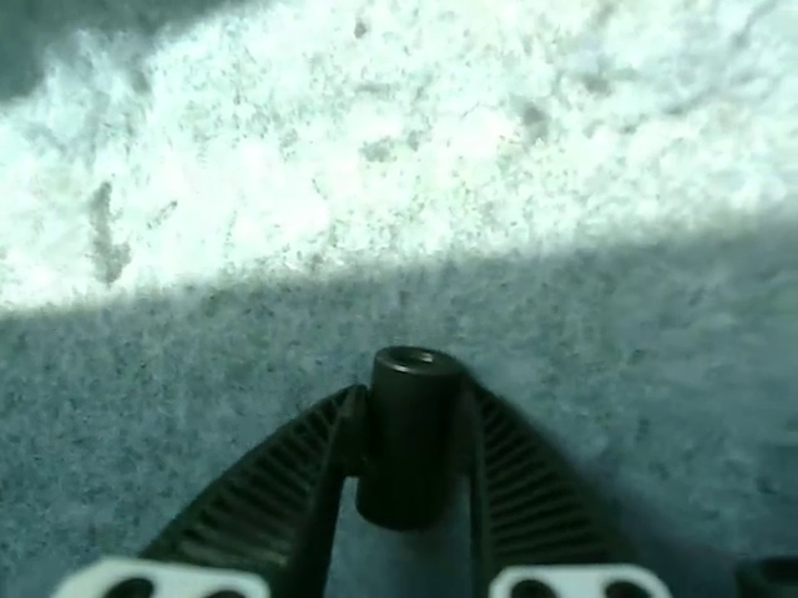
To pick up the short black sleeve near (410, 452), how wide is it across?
1.7 centimeters

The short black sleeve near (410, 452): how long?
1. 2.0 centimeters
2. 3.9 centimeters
2.

